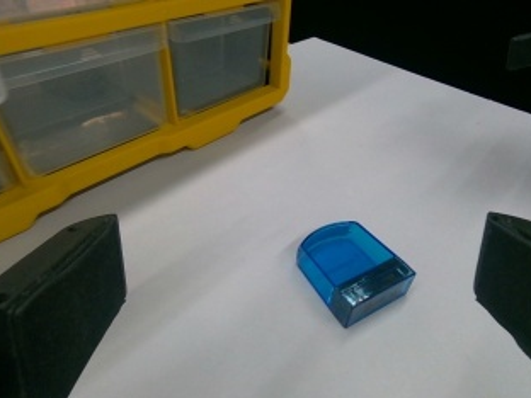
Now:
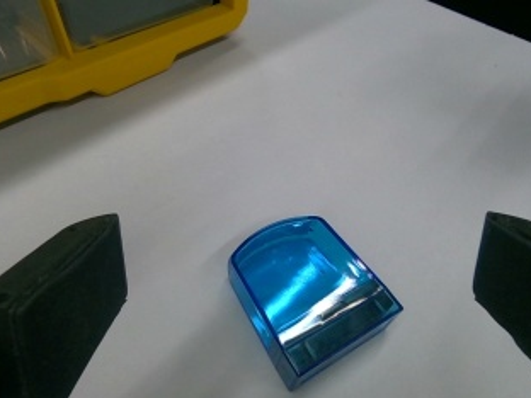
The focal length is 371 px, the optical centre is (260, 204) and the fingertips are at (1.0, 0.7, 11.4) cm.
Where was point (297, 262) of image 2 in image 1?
[345, 248]
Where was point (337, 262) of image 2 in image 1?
[371, 248]
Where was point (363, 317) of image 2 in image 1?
[390, 278]
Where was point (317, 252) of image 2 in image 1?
[356, 243]
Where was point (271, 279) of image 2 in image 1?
[330, 258]
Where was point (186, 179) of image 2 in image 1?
[257, 203]
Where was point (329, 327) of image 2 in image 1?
[369, 283]
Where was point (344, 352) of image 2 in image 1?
[379, 304]
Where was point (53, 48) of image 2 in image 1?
[164, 118]
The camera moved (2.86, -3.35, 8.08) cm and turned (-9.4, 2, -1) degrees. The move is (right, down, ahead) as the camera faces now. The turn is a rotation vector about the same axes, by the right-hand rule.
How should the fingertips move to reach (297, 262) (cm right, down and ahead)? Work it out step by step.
Same point in image 1: (345, 248)
Lens distortion: small
Corrected for the turn = (345, 248) rotated by (9.4, -2, 1) degrees = (331, 188)
Shift in y = 188 - 262 = -74 px
Pixels from centre = 188 - 204 = -16 px
Depth = (focal length × move down - pixels from centre × move ahead) / shift = (371 × (-3.35) - (-16) × 8.08) / (-74) = (-1242.85 - (-129.28)) / (-74) = -1113.57 / (-74) = 15.0 cm
Right of the camera = (x - centre x) × depth / focal length = (297 - 260) × 15.0 / 371 = 1.5 cm
Down from the camera = (y - centre y) × depth / focal length = (262 - 204) × 15.0 / 371 = 2.3 cm
Offset = (right, down, depth) - fingertips = (1.5, 2.3, 15.0) - (1.0, 0.7, 11.4) = (0.5, 1.6, 3.6) cm
Is that point where the fingertips would close? no
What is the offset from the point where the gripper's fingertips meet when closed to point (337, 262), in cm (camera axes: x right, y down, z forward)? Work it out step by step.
Same point in image 1: (371, 248)
Lens distortion: small
Corrected for the turn = (371, 248) rotated by (9.4, -2, 1) degrees = (356, 189)
Shift in y = 189 - 262 = -73 px
Pixels from centre = 189 - 204 = -15 px
Depth = (focal length × move down - pixels from centre × move ahead) / shift = (371 × (-3.35) - (-15) × 8.08) / (-73) = (-1242.85 - (-121.2)) / (-73) = -1121.65 / (-73) = 15.4 cm
Right of the camera = (x - centre x) × depth / focal length = (337 - 260) × 15.4 / 371 = 3.2 cm
Down from the camera = (y - centre y) × depth / focal length = (262 - 204) × 15.4 / 371 = 2.4 cm
Offset = (right, down, depth) - fingertips = (3.2, 2.4, 15.4) - (1.0, 0.7, 11.4) = (2.2, 1.7, 4.0) cm
Is that point where the fingertips would close? no
